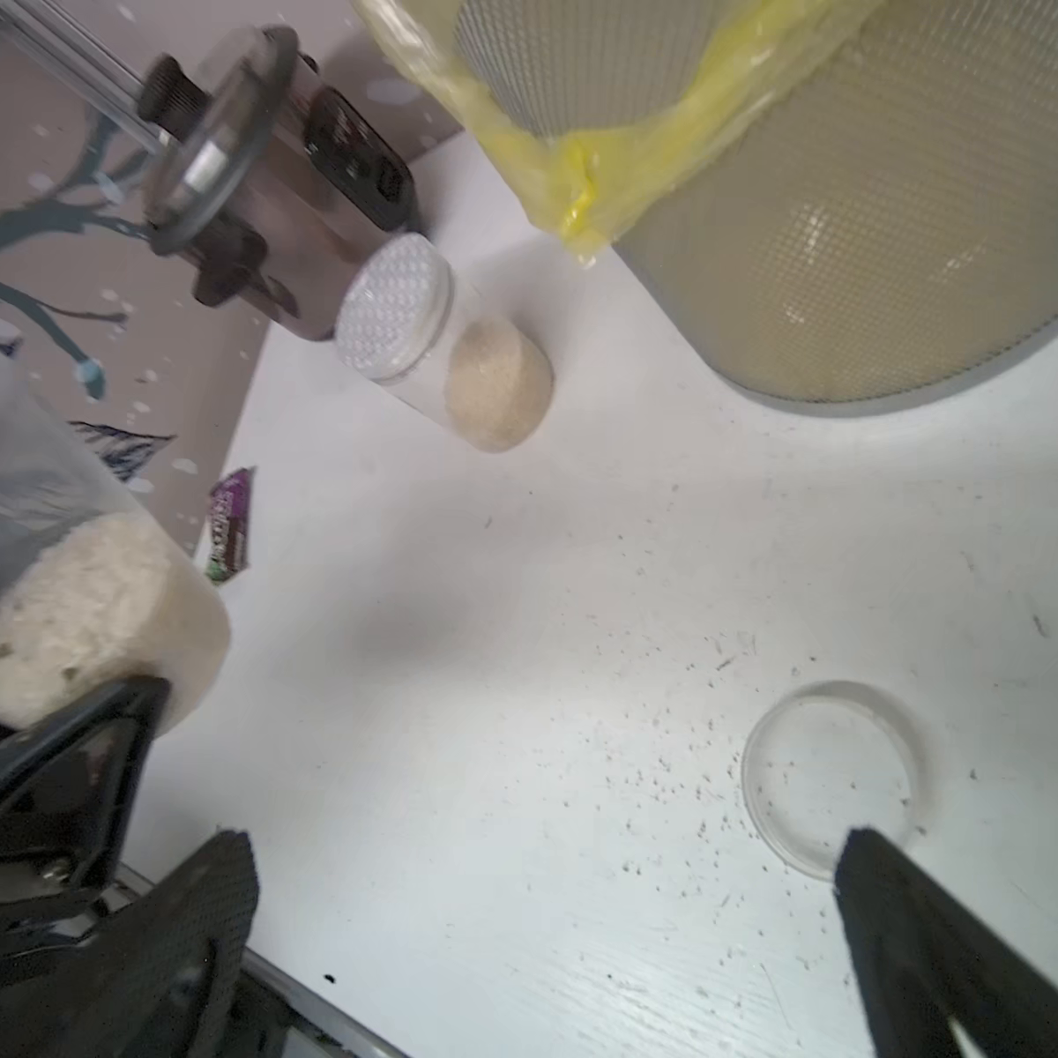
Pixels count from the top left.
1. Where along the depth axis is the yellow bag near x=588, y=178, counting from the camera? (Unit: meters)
~0.181 meters
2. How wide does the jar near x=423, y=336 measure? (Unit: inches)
~3.0 inches
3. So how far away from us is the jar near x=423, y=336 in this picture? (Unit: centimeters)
~33.2 centimeters
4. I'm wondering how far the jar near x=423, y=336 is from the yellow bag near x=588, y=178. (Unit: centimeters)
~17.2 centimeters
